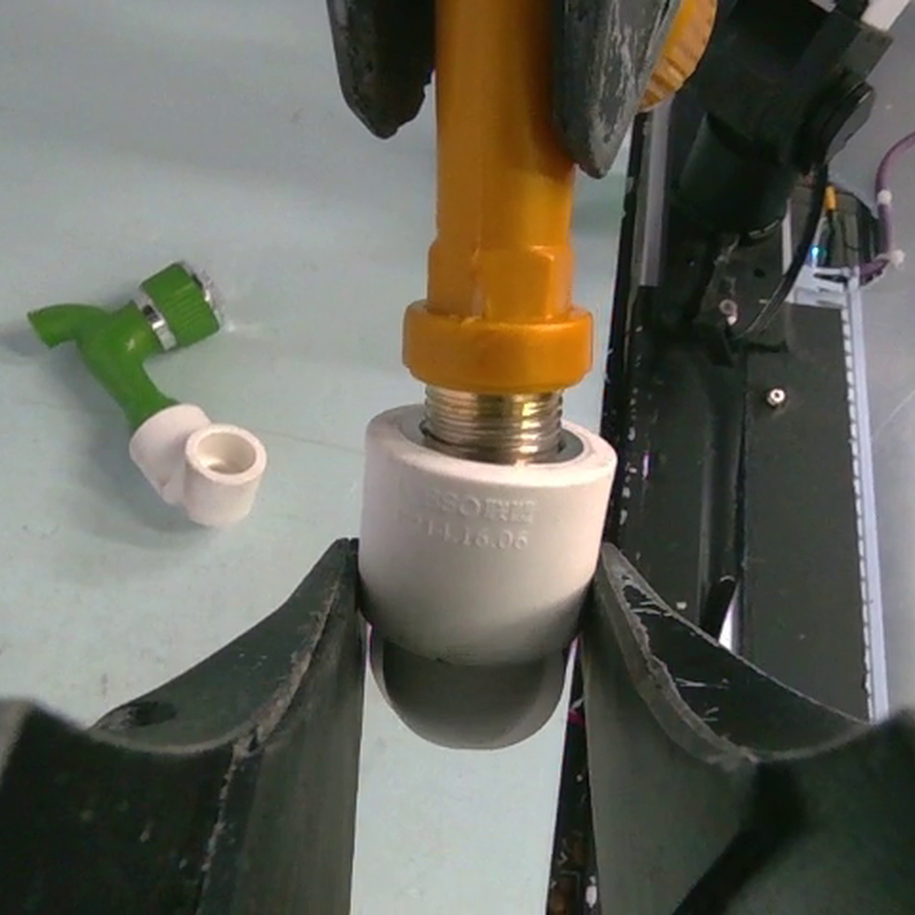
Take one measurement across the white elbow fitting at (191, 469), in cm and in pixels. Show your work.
True size ≈ 3.8 cm
Opposite edges: (175, 504), (215, 423)
Size in pixels = √((215 - 175)² + (504 - 423)²) = 90 px
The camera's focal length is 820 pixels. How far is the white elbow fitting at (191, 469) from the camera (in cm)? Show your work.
Depth = focal length · true size / size in pixels = 820 · 3.8 / 90 = 34.6 cm
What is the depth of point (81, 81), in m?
0.504
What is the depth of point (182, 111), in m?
0.499
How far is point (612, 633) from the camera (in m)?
0.103
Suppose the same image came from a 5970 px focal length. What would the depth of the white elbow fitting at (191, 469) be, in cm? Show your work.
Depth = focal length · true size / size in pixels = 5970 · 3.8 / 90 = 252.1 cm
